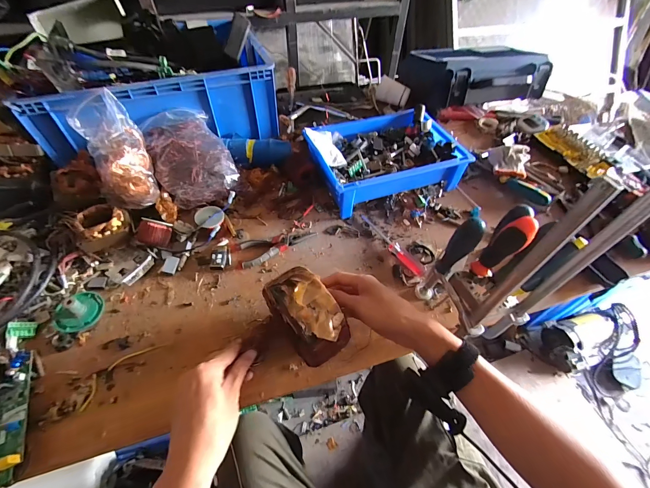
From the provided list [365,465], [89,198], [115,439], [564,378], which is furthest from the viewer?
[564,378]

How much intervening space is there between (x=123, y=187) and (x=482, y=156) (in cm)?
78.9

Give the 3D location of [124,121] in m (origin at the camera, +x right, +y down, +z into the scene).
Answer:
(-0.362, -0.221, 0.547)

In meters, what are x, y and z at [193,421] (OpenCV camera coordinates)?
(-0.133, 0.179, 0.307)

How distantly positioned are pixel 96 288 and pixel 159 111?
35.0cm

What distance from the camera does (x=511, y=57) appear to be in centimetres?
78.5

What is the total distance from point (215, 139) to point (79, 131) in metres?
0.238

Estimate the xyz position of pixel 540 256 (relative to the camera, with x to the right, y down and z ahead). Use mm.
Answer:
(211, 12, 296)

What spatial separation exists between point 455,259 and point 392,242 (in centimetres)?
16.9

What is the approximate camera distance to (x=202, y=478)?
283 mm

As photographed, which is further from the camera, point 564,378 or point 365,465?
point 564,378

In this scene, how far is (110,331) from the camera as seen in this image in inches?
18.59

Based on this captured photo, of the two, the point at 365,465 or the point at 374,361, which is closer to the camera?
the point at 374,361

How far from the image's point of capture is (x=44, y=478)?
570 millimetres

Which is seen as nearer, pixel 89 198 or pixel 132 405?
pixel 132 405

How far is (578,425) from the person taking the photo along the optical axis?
1032mm

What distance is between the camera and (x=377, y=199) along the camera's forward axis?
0.657 meters

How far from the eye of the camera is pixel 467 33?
5.176ft

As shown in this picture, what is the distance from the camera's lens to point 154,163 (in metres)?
0.588

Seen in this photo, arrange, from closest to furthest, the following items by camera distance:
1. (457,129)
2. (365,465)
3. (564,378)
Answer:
(365,465)
(457,129)
(564,378)

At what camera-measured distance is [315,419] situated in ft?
3.425

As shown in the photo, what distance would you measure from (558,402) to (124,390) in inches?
52.42

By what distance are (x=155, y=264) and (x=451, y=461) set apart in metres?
0.603
